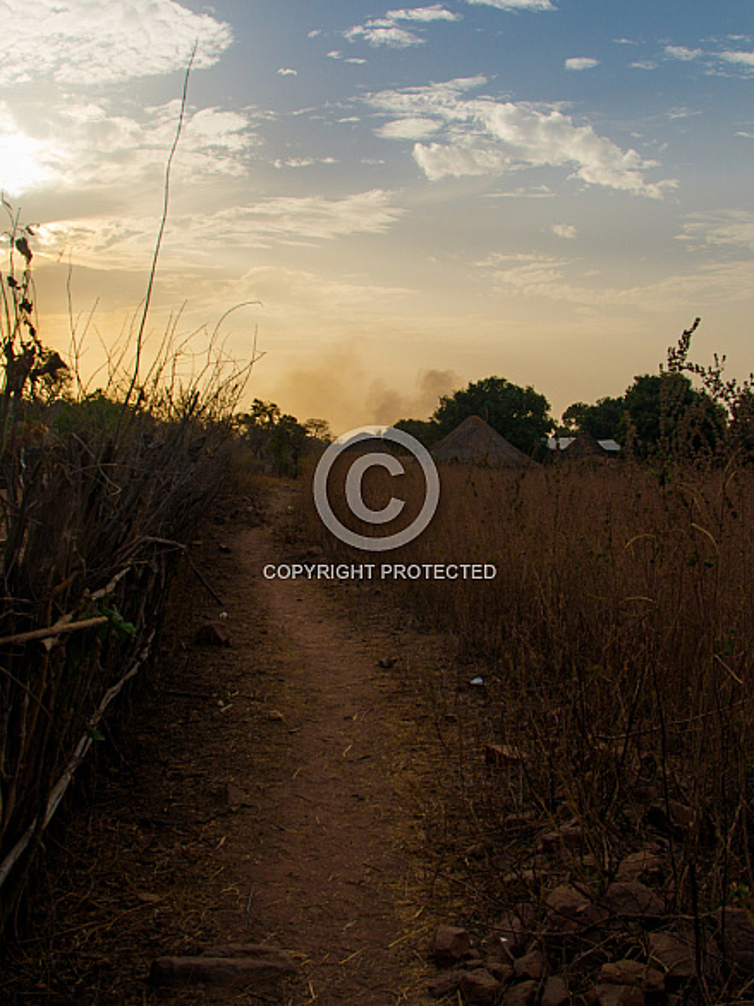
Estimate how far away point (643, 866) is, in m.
2.658
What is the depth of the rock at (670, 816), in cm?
297.2
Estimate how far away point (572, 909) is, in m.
2.512
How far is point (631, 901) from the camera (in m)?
2.469
